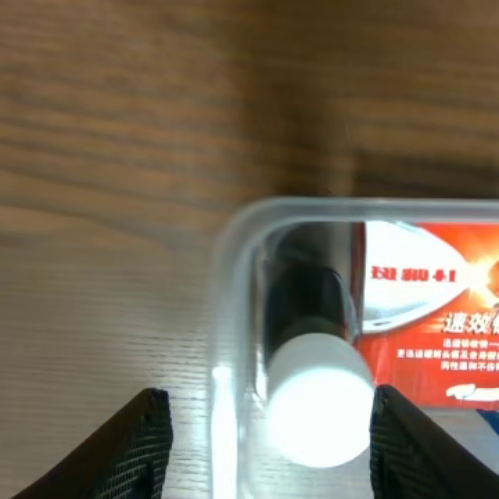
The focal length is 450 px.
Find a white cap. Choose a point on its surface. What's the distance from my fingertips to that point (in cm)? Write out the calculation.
Where the fingertips would meet: pixel (253, 409), depth ≈ 9.5 cm
White cap: pixel (320, 388), depth ≈ 11.8 cm
Ahead = object depth - fingertip depth = 11.8 - 9.5 = 2.3 cm
Right of the fingertips ≈ 1.7 cm
Down from the fingertips ≈ 0.3 cm
Total distance = √(ahead² + right² + down²) = √(2.3² + 1.7² + 0.3²) = 2.9 cm
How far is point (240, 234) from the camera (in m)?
0.218
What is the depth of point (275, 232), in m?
0.215
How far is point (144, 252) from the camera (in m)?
0.219
